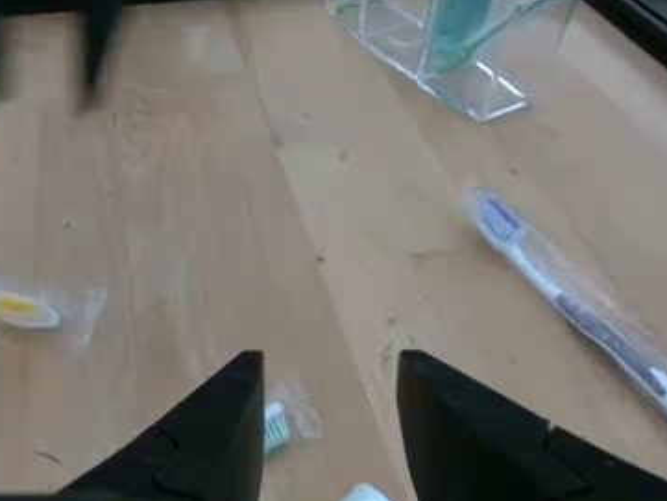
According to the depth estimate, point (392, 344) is 273 mm from the camera.
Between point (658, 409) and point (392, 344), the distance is 113 mm.
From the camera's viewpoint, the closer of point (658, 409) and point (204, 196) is point (658, 409).
